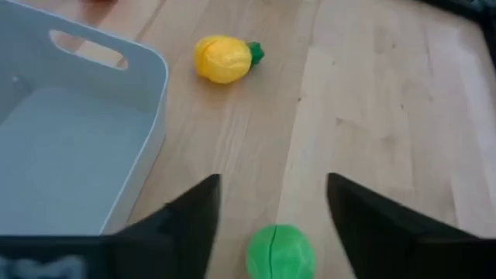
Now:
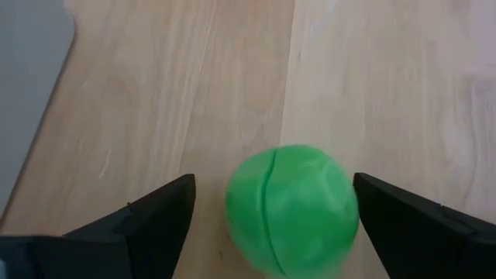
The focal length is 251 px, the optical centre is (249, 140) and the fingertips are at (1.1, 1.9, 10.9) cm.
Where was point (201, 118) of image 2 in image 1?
[231, 199]
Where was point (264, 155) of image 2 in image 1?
[270, 229]
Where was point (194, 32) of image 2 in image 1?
[232, 144]
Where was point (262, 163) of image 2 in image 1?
[268, 234]
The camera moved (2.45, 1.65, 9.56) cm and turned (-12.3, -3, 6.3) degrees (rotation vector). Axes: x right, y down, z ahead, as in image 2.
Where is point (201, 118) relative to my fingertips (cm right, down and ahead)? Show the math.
In image 1: (231, 199)
Lens distortion: small
Corrected for the turn = (231, 199) rotated by (12.3, 3, -6.3) degrees = (248, 145)
Shift in x = 248 − 201 = 47 px
Pixels from centre = 248 − 249 = -1 px
Depth = (focal length × move right − pixels from centre × move ahead) / shift = (251 × 2.45 − (-1) × 9.56) / 47 = (614.95 − (-9.56)) / 47 = 624.51 / 47 = 13.3 cm
Right of the camera = (x − centre x) × depth / focal length = (201 − 249) × 13.3 / 251 = -2.5 cm
Down from the camera = (y − centre y) × depth / focal length = (118 − 140) × 13.3 / 251 = -1.2 cm
Offset = (right, down, depth) − fingertips = (-2.5, -1.2, 13.3) − (1.1, 1.9, 10.9) = (-3.6, -3.1, 2.4) cm
Would closing now pinch that exact spot? no
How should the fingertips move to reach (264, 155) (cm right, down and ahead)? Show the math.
In image 1: (270, 229)
Lens distortion: small
Corrected for the turn = (270, 229) rotated by (12.3, 3, -6.3) degrees = (288, 169)
Shift in x = 288 − 264 = 24 px
Pixels from centre = 288 − 249 = 39 px
Depth = (focal length × move right − pixels from centre × move ahead) / shift = (251 × 2.45 − 39 × 9.56) / 24 = (614.95 − 372.84) / 24 = 242.11 / 24 = 10.1 cm
Right of the camera = (x − centre x) × depth / focal length = (264 − 249) × 10.1 / 251 = 0.6 cm
Down from the camera = (y − centre y) × depth / focal length = (155 − 140) × 10.1 / 251 = 0.6 cm
Offset = (right, down, depth) − fingertips = (0.6, 0.6, 10.1) − (1.1, 1.9, 10.9) = (-0.5, -1.3, -0.8) cm
Would closing now pinch that exact spot? maybe
